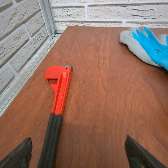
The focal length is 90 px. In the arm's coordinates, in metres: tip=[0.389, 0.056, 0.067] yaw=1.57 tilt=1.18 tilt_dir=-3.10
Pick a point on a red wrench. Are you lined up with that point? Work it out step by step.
Red wrench: pixel (59, 82)
Spot straight below the gripper: (82, 152)
Error right in the picture ≈ -0.041 m
Error up in the picture ≈ 0.113 m
Picture right, in the arm's axes = (cos(yaw), sin(yaw)) = (cos(1.57), sin(1.57)) = (0.001, 1.000)
Picture up, in the arm's axes = (-sin(yaw), cos(yaw)) = (-1.000, 0.001)
Move = error right · picture right + error up · picture up = -0.041 · (0.001, 1.000) + 0.113 · (-1.000, 0.001) = (-0.113, -0.041) m
New position = tip + move = (0.389, 0.056) + (-0.113, -0.041) = (0.276, 0.015) m
Distance to move = √((-0.113)² + (-0.041)²) = 0.120 m
Lined up (within 0.02 m)? 0.120 ≥ 0.02, so no
